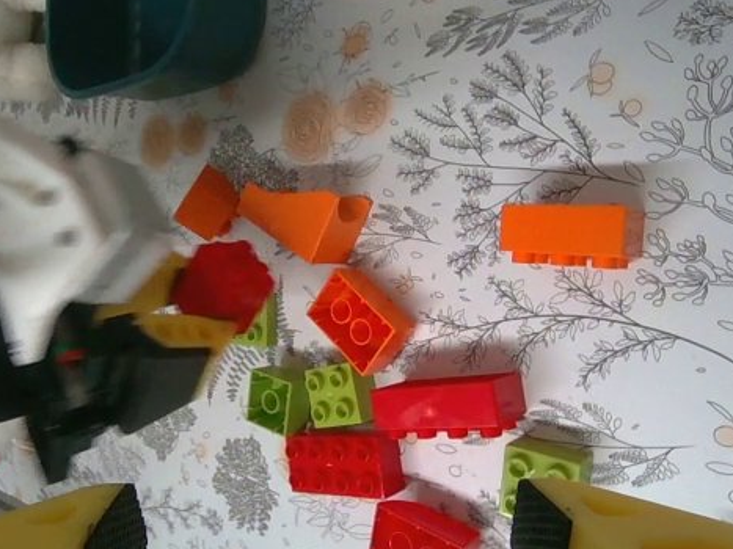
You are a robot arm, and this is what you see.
Prompt: To bring the red lego near column 419, row 543 to the green brick near column 531, row 457, is the motion to the right or to the left in the image?
Response: right

Prompt: Reply with right or left: which side of the red lego near column 419, row 543 is the orange lego near column 559, row 236 on in the image?
Response: right

Prompt: Approaching the red lego near column 419, row 543: gripper down or up in the image?
Response: down

